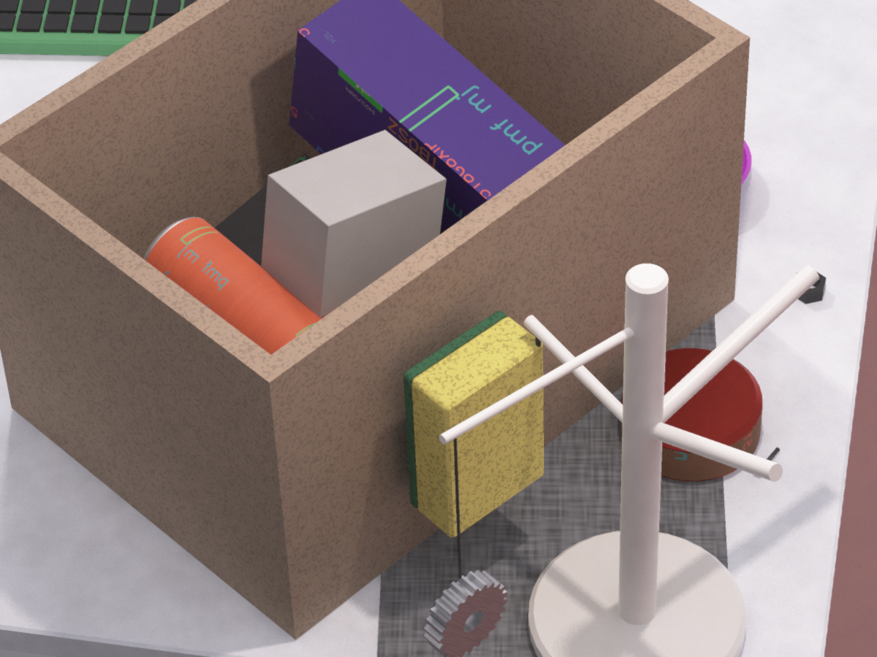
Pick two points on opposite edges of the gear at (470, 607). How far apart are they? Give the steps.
Actual size ≈ 4.8 cm
Edge pixels: (435, 649), (495, 579)
Size in pixels = √((495 - 435)² + (649 - 579)²) = 92 px
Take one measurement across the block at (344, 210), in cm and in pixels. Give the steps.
Actual size ≈ 11.0 cm
Edge pixels: (264, 268), (419, 158)
Size in pixels = √((419 - 264)² + (268 - 158)²) = 190 px
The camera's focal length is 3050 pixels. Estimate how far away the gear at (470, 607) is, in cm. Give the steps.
Depth = focal length × actual size / size in pixels = 3050 × 4.8 / 92 = 159.1 cm
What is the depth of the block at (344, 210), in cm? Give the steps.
Depth = focal length × actual size / size in pixels = 3050 × 11.0 / 190 = 176.6 cm
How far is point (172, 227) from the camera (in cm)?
175.7
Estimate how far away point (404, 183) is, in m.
1.722
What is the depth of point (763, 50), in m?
2.102
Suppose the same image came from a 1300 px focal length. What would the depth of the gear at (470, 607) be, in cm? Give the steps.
Depth = focal length × actual size / size in pixels = 1300 × 4.8 / 92 = 67.8 cm
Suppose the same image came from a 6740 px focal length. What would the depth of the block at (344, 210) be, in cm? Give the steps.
Depth = focal length × actual size / size in pixels = 6740 × 11.0 / 190 = 390.2 cm
